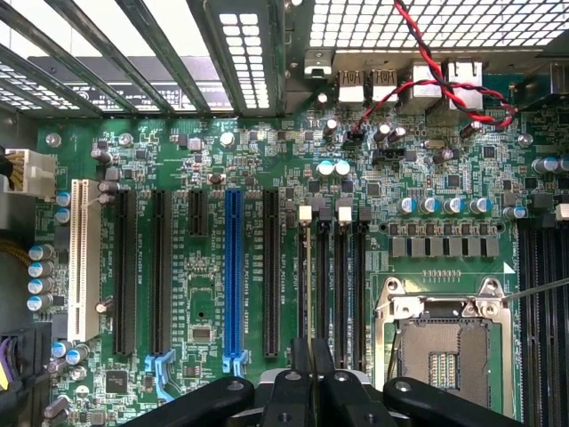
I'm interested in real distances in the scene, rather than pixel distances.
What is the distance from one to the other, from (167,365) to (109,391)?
0.035 meters

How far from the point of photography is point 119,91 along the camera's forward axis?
0.663 feet

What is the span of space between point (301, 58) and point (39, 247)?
6.83 inches

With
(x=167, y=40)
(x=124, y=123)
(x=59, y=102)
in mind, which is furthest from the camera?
(x=124, y=123)

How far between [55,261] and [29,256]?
0.042 ft

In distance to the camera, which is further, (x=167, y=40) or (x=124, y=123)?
(x=124, y=123)

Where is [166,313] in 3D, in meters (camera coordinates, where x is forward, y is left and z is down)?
(0.195, 0.066, 0.054)

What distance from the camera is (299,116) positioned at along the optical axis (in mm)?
202

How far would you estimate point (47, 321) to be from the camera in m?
0.195

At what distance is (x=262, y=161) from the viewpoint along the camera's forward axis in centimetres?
20.0

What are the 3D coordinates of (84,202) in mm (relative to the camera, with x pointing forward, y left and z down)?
(185, 106, -8)

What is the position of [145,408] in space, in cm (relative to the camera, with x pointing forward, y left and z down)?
(19.4, 7.8, 10.7)

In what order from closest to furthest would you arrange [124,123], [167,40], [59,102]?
[167,40] < [59,102] < [124,123]

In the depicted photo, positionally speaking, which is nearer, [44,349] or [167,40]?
[167,40]

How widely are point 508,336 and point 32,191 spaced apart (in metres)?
0.269

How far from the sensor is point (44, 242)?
0.197 m

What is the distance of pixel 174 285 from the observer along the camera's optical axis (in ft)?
0.646

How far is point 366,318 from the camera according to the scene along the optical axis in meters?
0.195

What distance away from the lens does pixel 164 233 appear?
0.197m

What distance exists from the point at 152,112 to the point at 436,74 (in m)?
0.155

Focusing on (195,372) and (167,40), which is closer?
(167,40)

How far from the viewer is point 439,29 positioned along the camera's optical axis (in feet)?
0.489

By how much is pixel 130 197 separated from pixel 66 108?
0.190 feet
